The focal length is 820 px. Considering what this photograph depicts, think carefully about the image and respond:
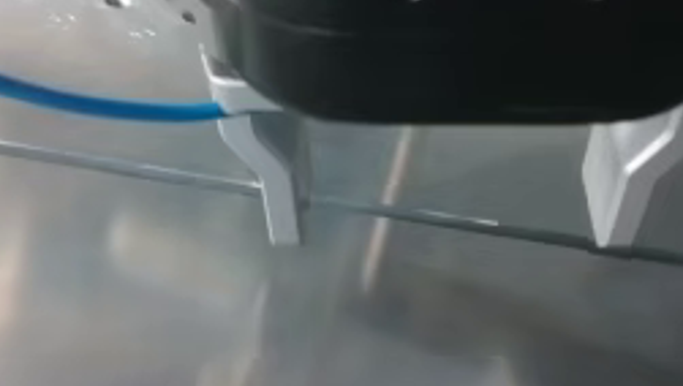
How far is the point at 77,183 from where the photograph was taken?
0.171 metres

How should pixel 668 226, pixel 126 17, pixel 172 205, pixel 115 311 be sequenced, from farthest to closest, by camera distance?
1. pixel 126 17
2. pixel 668 226
3. pixel 172 205
4. pixel 115 311

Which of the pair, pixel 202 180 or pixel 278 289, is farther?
pixel 202 180

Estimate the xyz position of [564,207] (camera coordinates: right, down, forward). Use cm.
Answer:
(5.2, 0.4, 19.2)

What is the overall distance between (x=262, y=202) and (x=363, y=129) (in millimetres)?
39

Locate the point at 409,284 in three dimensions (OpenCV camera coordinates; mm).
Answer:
(14, 18, 164)

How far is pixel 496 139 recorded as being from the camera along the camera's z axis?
20.9 cm

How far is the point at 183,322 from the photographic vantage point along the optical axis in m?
0.148

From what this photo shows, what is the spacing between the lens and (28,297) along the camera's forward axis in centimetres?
14.7

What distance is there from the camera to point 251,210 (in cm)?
17.3

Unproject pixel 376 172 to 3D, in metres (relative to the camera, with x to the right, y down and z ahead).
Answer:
(0.008, -0.005, 0.190)

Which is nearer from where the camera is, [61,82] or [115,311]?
[115,311]

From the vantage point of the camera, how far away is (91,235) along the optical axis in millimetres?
161

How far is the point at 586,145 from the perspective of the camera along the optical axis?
21.4cm

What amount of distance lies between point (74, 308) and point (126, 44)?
0.090 meters

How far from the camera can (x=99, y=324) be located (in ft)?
0.474

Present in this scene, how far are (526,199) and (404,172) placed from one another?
30 mm

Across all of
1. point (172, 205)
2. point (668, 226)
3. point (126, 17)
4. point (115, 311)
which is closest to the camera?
point (115, 311)

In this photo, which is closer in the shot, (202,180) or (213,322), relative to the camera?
(213,322)

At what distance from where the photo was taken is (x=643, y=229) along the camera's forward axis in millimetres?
191

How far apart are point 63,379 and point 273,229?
4.8cm

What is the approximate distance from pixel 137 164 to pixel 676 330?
118 millimetres
